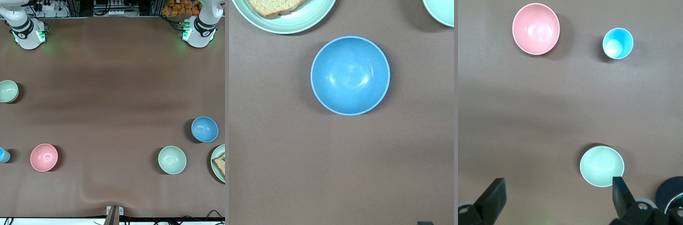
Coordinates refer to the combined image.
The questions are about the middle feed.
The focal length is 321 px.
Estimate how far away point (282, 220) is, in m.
0.648
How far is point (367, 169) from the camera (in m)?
0.628
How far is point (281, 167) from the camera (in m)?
0.629
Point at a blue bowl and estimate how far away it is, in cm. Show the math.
Location: (350, 76)
Endpoints: (310, 76), (391, 76)
Apparent size = 391 - 310 = 81 px
Actual size ~ 13.8 cm
Distance = focal length * actual size / apparent size = 321 * 13.8 / 81 = 54.7 cm
